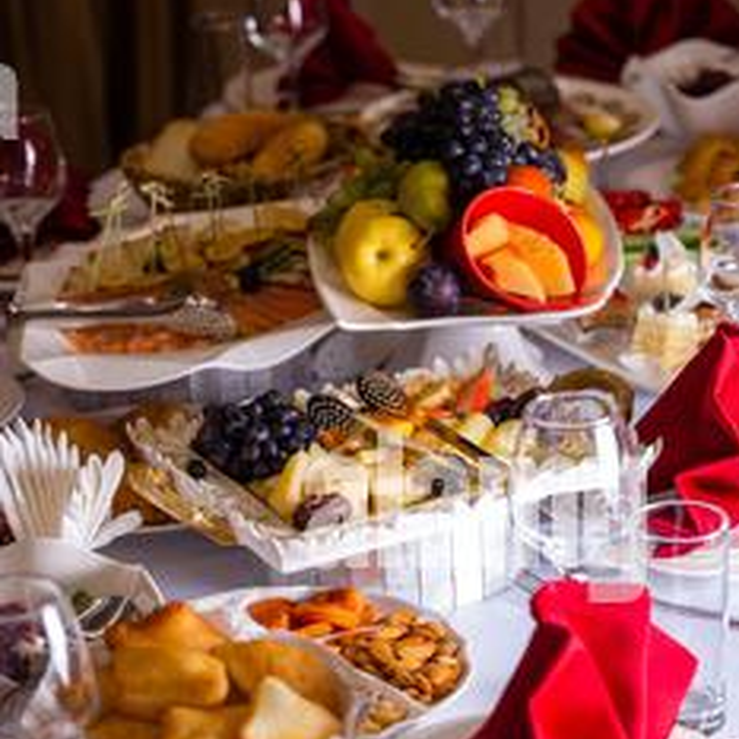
Question: How far away from the viewer does the fruit platter seen at (363, 467) sit?
1: 956 cm
2: 231 cm
3: 1943 cm
4: 470 cm
Answer: 2

Question: Determine the length of the fruit platter seen at (363, 467).
1: 33 cm
2: 55 cm
Answer: 1

Question: I need to know which of the appetizer platter seen at (172, 299) and the folded red napkin seen at (572, 731) is farther from the camera.
1: the appetizer platter
2: the folded red napkin
Answer: 1

